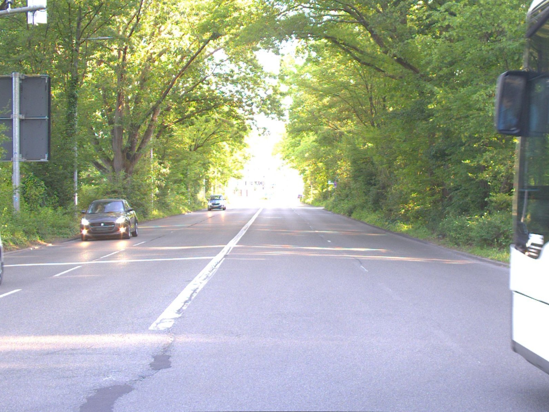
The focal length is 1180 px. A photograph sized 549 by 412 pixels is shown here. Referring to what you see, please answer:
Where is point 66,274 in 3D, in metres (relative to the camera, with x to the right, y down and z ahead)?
(-4.02, 1.32, 22.71)

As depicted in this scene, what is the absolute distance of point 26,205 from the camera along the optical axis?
39.2 meters

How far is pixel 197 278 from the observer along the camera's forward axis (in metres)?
20.3

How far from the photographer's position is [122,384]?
921cm

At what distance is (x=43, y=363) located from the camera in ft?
34.6

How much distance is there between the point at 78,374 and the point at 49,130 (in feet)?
108

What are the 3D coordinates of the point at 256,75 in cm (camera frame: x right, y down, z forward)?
(-117, -867, 7870)

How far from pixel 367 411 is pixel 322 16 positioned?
137 feet

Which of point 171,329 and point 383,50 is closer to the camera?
point 171,329

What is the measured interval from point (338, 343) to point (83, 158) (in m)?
37.9

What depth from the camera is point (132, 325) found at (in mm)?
13416

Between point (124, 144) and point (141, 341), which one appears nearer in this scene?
point (141, 341)

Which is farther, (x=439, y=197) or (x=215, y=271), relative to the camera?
(x=439, y=197)

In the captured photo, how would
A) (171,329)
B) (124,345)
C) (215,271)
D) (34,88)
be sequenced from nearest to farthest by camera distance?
1. (124,345)
2. (171,329)
3. (215,271)
4. (34,88)

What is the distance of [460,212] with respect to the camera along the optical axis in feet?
124

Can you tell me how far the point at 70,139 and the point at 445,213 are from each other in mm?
18173

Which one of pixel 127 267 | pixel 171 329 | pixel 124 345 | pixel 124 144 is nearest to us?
pixel 124 345

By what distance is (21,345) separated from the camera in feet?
39.1

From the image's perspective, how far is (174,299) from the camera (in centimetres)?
1630

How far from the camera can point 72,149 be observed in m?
48.2

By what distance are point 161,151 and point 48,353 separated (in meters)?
67.7

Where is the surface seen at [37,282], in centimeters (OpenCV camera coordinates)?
(-425, 135, 2110)

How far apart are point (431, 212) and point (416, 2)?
7.72m
